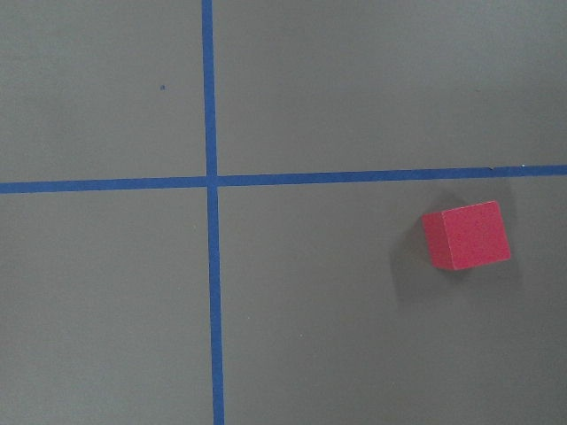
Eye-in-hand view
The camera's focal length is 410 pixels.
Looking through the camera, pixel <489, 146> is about 0.397 m away.
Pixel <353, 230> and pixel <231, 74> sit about 0.189 m from each other.
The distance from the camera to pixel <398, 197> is 0.393 m.
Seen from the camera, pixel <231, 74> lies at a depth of 0.393 m.
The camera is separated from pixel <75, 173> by 0.385 m.
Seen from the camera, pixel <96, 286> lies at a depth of 0.380 m.
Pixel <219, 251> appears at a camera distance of 0.386 m.
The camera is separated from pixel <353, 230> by 0.390 m.
